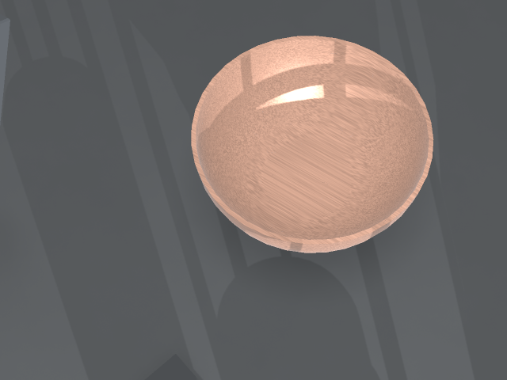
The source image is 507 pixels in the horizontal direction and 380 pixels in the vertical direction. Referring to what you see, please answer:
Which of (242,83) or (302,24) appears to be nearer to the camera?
(242,83)

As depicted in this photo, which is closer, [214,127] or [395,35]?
[214,127]

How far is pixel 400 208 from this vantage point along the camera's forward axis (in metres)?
0.543

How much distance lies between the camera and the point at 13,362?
1.863 ft

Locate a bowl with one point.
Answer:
[311, 143]

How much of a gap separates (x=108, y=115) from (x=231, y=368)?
0.216 m

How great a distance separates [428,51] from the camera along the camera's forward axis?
679 millimetres

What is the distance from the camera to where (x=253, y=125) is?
24.85 inches

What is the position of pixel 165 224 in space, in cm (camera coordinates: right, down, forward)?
(-6.2, 2.4, 61.2)

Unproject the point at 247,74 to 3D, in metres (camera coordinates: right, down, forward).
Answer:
(-0.004, -0.082, 0.612)

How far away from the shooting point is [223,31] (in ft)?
2.261

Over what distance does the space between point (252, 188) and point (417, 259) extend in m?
0.126

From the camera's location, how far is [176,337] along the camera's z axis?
0.574 meters

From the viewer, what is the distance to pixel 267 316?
22.86 inches

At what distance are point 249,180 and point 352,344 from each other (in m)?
0.138

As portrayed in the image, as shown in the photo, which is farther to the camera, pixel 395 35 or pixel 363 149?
pixel 395 35

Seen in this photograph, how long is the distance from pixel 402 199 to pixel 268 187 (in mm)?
99

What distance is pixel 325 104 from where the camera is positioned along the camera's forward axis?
2.089 feet
